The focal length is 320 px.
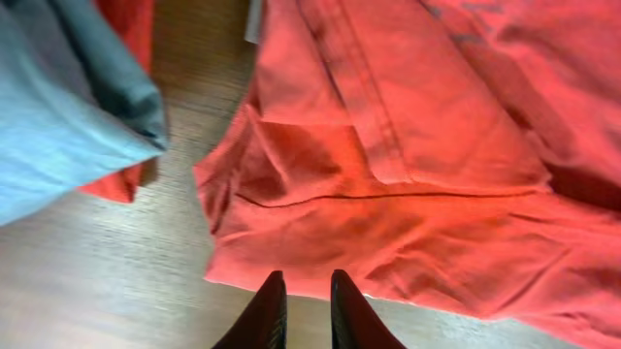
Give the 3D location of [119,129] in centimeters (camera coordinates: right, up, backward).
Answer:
(-7.4, 1.8, -12.0)

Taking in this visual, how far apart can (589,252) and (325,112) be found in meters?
0.195

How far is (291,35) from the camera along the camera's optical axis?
0.481 feet

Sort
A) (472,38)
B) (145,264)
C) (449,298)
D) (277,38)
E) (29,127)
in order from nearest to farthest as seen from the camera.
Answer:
(29,127), (277,38), (472,38), (449,298), (145,264)

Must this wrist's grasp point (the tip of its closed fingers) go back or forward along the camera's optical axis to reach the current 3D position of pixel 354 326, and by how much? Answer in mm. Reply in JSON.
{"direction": "back", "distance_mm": 32}

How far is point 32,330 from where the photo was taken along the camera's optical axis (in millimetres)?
317

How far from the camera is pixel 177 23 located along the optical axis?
0.178 metres

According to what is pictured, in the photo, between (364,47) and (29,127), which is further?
(364,47)

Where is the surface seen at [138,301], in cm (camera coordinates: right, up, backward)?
(-15.8, -11.5, -28.3)

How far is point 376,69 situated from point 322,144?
2.08 inches

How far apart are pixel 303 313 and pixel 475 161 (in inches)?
7.46

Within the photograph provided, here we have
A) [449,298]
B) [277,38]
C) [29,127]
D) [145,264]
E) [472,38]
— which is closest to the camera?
[29,127]

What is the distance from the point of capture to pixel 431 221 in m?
0.198

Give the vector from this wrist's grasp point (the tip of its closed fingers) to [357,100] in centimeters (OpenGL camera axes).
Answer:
(2.4, 7.1, -6.2)

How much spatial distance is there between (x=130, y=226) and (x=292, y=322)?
0.516 feet

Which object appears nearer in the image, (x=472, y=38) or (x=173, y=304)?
(x=472, y=38)

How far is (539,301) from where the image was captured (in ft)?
0.671

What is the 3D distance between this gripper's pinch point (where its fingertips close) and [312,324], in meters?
0.206

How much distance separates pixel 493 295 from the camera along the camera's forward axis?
201 millimetres

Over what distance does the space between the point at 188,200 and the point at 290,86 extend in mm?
126

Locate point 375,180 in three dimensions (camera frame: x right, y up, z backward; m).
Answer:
(0.039, -0.003, -0.192)

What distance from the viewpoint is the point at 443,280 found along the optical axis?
0.203 meters

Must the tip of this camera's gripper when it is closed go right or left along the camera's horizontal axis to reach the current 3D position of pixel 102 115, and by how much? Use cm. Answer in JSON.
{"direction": "left", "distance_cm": 7.5}

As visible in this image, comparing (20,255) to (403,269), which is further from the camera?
(20,255)

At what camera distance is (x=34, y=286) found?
0.287m

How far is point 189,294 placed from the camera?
0.273 metres
